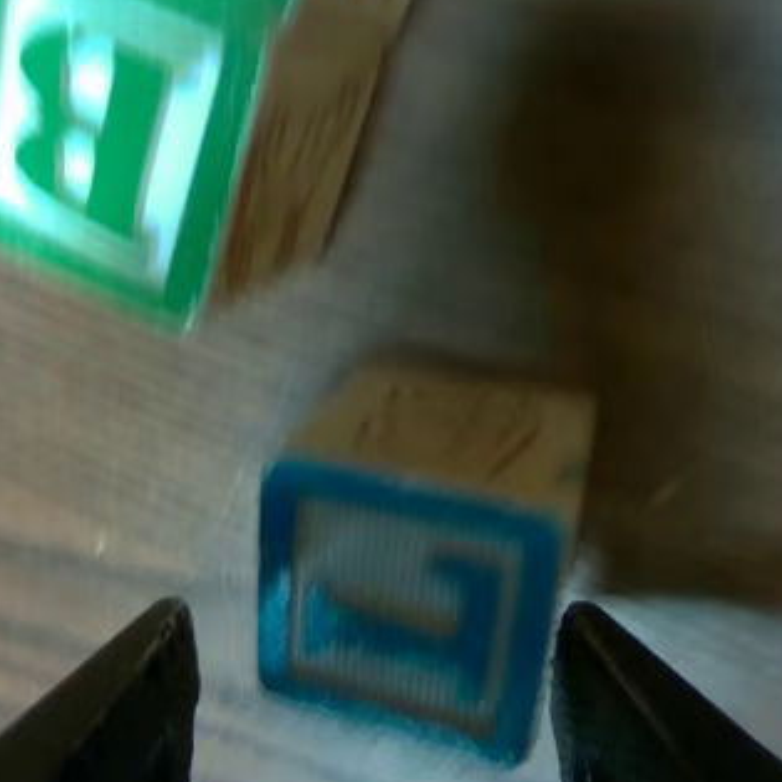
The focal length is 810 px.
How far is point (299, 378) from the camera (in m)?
0.11
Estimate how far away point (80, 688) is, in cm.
7.0
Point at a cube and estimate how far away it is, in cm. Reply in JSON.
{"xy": [423, 485], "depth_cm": 7.5}
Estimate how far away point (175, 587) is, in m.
0.13
